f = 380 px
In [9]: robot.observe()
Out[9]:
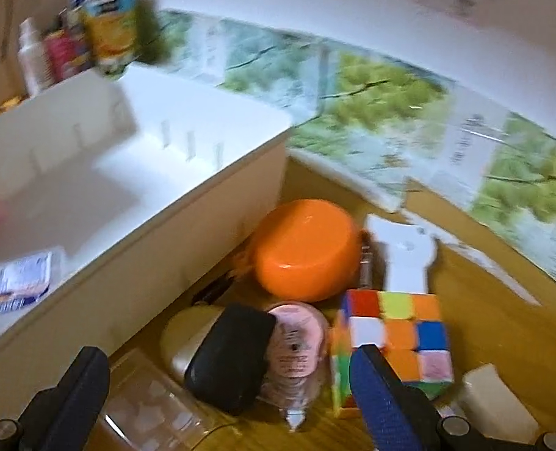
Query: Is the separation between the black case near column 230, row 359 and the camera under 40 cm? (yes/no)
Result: yes
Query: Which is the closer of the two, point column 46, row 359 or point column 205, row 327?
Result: point column 46, row 359
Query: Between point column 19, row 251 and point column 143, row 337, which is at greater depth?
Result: point column 19, row 251
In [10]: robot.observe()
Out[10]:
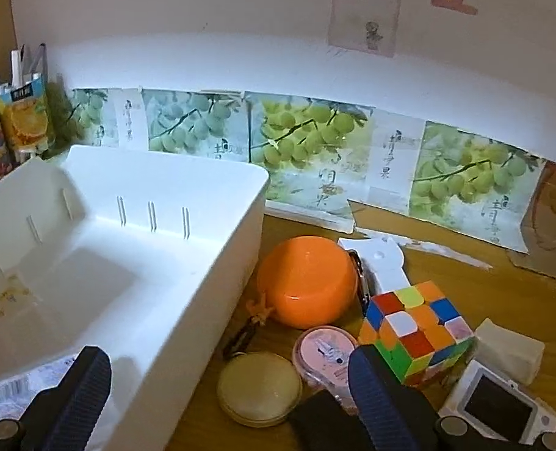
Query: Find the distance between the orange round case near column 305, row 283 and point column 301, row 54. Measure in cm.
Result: roughly 27.6 cm
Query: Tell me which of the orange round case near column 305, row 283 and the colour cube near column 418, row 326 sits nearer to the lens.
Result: the colour cube
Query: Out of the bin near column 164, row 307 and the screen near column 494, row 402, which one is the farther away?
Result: the bin
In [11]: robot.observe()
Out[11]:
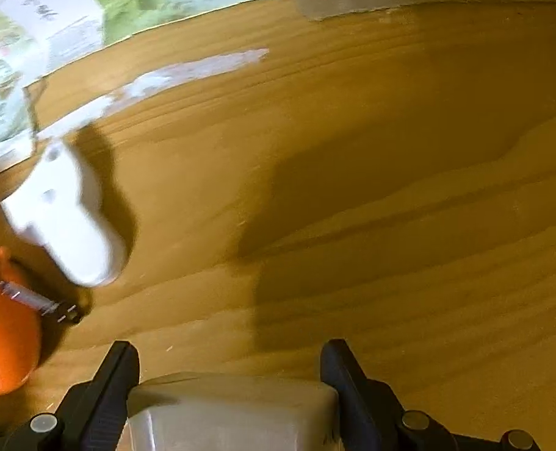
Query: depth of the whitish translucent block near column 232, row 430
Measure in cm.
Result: roughly 8.1 cm
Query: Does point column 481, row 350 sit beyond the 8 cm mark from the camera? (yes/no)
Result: yes
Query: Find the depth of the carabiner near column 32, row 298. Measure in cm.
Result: roughly 15.6 cm
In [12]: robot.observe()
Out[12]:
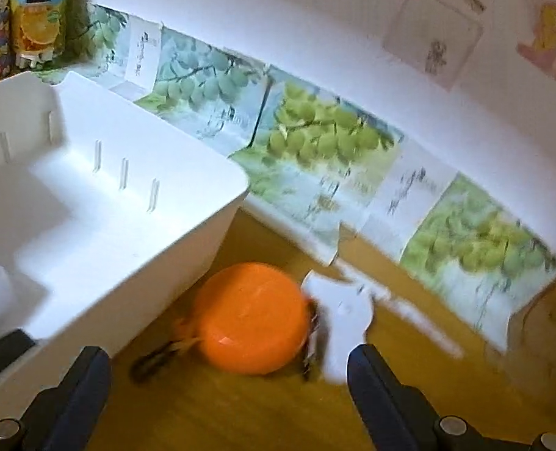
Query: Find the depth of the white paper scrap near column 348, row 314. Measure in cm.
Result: roughly 28.7 cm
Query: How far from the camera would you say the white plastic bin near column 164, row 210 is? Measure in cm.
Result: roughly 30.8 cm
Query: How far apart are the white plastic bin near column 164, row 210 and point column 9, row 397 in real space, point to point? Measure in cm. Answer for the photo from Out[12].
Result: roughly 20.7 cm
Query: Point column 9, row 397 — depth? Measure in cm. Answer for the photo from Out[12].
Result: roughly 12.2 cm
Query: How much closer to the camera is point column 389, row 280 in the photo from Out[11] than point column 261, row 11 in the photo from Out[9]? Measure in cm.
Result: 26.3 cm
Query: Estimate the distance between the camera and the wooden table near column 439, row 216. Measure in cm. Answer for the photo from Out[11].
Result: roughly 16.0 cm
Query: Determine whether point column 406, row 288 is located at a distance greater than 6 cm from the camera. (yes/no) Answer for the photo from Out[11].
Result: yes
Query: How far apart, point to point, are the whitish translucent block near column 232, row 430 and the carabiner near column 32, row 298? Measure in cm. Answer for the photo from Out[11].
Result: roughly 13.5 cm
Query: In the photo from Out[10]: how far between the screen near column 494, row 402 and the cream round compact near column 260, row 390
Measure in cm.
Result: roughly 16.3 cm
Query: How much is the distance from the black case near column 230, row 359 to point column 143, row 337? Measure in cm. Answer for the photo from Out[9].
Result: roughly 8.1 cm
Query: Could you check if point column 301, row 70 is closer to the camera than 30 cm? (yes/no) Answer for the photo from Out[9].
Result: no
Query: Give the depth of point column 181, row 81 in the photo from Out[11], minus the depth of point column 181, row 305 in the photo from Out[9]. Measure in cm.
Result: -5.6 cm
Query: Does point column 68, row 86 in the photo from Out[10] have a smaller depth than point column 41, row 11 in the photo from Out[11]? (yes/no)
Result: no
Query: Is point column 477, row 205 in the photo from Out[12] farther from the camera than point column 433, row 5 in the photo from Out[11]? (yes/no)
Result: yes
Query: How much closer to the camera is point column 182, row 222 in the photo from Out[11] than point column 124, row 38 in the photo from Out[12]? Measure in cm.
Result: 26.5 cm
